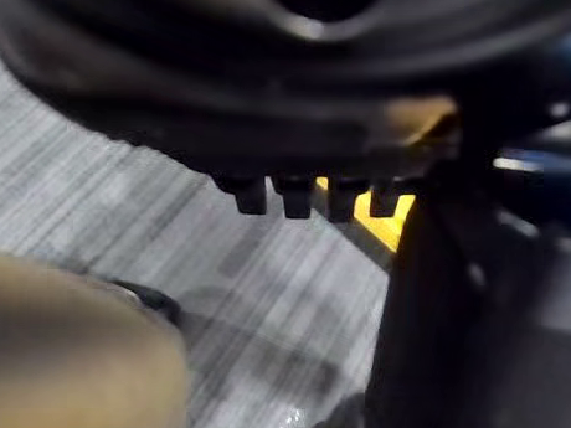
- Depth of the surface at (283, 329) from the viewer?
- approximately 66.1cm
- What depth would a depth sensor at the camera report for the surface at (418, 72)?
- approximately 4.4cm
- i need the depth for the surface at (190, 197)
- approximately 65.7cm
- I'd like the distance from the camera to the surface at (201, 302).
- approximately 62.7cm
- Figure out the depth difference between the surface at (104, 144) and the closer surface at (453, 144)
- approximately 58.2cm
